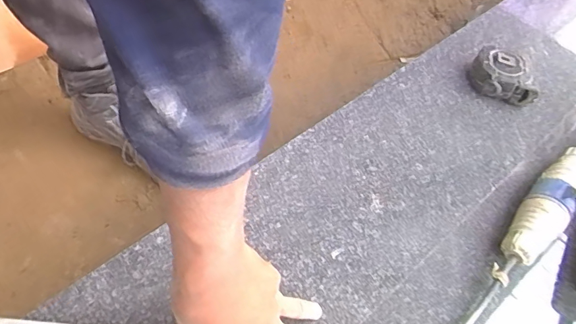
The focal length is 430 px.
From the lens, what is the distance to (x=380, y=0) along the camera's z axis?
1173 millimetres

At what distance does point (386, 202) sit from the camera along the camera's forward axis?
0.51m

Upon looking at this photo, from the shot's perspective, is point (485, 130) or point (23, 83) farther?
point (23, 83)

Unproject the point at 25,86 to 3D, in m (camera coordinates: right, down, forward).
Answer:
(-0.528, -0.152, 0.836)

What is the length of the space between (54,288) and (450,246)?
0.57 m

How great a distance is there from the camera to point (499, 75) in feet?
2.02

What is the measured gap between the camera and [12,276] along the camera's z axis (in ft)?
2.10

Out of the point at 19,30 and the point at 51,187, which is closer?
the point at 51,187

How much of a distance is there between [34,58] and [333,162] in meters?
0.70

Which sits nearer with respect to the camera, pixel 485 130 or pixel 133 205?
pixel 485 130

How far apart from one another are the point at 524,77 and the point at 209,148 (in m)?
0.57

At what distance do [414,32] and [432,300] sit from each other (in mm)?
828

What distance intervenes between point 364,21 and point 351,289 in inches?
32.68

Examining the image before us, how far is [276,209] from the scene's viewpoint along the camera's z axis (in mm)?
487

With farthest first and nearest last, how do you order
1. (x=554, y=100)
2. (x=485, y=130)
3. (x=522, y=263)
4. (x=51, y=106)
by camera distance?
(x=51, y=106) → (x=554, y=100) → (x=485, y=130) → (x=522, y=263)

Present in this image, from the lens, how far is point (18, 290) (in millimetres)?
632

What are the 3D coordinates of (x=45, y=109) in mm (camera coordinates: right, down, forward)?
(-471, -102, 809)

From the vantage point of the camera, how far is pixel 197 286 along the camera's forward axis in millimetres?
277

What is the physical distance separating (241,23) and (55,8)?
1.515ft

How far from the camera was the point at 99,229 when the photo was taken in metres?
0.69

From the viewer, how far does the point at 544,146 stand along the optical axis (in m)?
0.61

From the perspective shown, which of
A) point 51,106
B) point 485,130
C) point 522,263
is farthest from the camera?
point 51,106

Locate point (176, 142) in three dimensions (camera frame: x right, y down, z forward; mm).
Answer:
(-52, -9, 197)
